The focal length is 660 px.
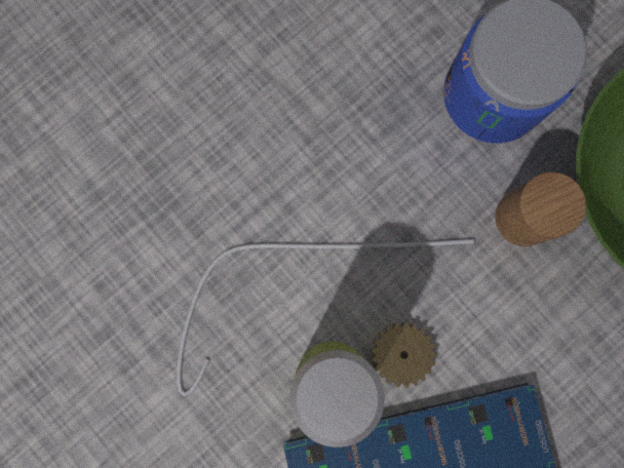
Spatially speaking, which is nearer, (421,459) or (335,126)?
(421,459)

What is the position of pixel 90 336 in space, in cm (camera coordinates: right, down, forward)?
(-16.9, 7.8, 50.4)

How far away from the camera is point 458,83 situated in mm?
469

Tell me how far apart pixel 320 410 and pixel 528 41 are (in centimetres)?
27.0

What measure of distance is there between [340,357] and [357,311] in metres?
0.137

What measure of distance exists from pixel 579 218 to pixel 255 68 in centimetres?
26.9

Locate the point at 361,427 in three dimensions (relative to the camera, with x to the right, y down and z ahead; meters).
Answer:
(0.027, 0.106, 0.365)

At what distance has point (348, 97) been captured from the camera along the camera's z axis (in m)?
0.525

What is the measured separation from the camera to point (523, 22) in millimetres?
433

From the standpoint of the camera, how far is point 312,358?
0.373 metres

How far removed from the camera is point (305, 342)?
0.503 meters

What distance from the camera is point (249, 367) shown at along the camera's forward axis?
50.1 cm

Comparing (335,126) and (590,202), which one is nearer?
(590,202)

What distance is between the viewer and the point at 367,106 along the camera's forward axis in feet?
1.721

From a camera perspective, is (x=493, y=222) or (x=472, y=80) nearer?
(x=472, y=80)

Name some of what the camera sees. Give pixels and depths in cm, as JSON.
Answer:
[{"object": "can", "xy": [335, 395], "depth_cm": 36.7}, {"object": "jar", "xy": [515, 69], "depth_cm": 43.0}, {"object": "gear", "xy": [412, 359], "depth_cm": 49.0}]

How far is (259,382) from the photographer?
0.499 m

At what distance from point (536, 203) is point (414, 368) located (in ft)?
0.484
